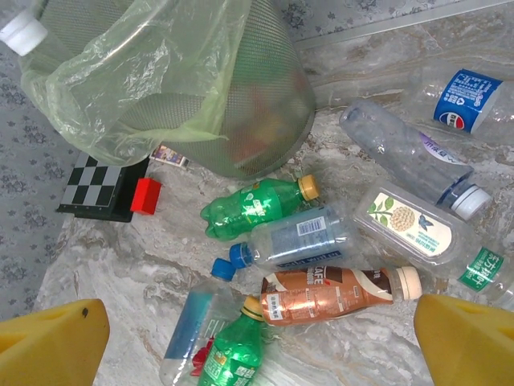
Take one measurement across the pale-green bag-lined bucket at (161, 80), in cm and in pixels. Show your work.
True size ≈ 33.4 cm
Edge pixels: (24, 90), (312, 90)
Size in pixels = 312 - 24 = 288 px
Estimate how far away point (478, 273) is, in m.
0.276
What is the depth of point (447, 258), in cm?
28.2
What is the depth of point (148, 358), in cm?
45.9
